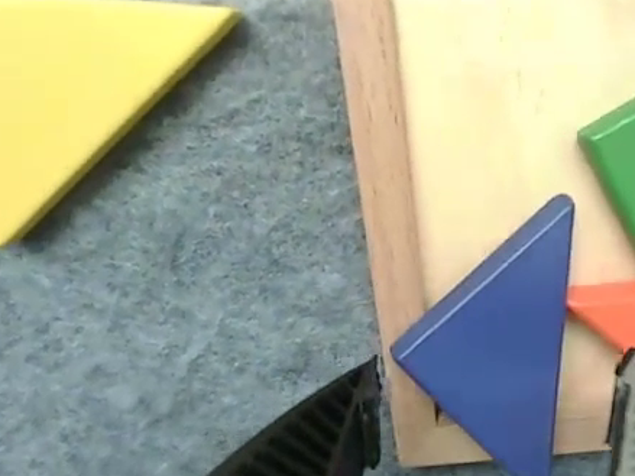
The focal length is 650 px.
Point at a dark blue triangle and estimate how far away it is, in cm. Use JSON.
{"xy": [502, 343], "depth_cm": 13.0}
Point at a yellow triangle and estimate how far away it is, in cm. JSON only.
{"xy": [55, 75], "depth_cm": 11.8}
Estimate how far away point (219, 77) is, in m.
0.127
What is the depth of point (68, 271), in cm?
14.1
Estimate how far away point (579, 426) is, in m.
0.144
